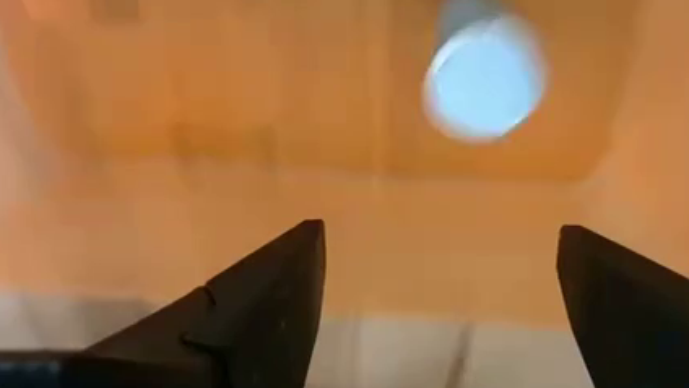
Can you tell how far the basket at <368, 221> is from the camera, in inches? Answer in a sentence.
Judging by eye, the basket at <368, 221> is 8.9 in from the camera.
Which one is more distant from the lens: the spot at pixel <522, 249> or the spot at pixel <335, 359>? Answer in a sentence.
Checking the spot at pixel <522, 249> against the spot at pixel <335, 359>, the farther from the camera turns out to be the spot at pixel <335, 359>.
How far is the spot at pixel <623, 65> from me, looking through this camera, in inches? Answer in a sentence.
From the viewpoint of this photo, the spot at pixel <623, 65> is 6.8 in away.
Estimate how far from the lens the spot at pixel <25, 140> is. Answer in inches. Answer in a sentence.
Measured from the camera, the spot at pixel <25, 140> is 9.0 in away.
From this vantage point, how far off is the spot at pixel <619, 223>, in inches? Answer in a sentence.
The image puts the spot at pixel <619, 223> at a depth of 8.2 in.
